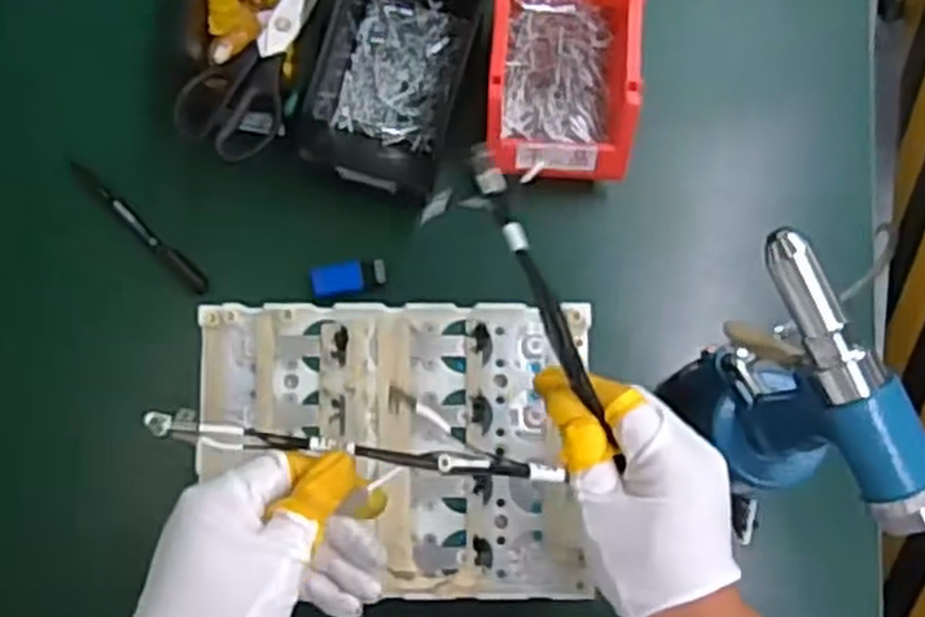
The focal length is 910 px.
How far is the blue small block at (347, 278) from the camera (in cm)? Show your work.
Opposite edges: (308, 285), (386, 276)
Actual size across the view ≈ 5.9 cm
Apparent size = √((386 - 308)² + (285 - 276)²) = 79 px
Depth = focal length × actual size / apparent size = 910 × 5.9 / 79 = 68.0 cm
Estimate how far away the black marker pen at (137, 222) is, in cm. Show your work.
Opposite edges: (70, 165), (209, 293)
Actual size across the view ≈ 14.7 cm
Apparent size = √((209 - 70)² + (293 - 165)²) = 189 px
Depth = focal length × actual size / apparent size = 910 × 14.7 / 189 = 70.8 cm
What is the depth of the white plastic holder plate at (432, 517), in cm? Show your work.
Opposite edges: (199, 421), (550, 424)
Actual size across the view ≈ 20.9 cm
Apparent size = √((550 - 199)² + (424 - 421)²) = 351 px
Depth = focal length × actual size / apparent size = 910 × 20.9 / 351 = 54.2 cm
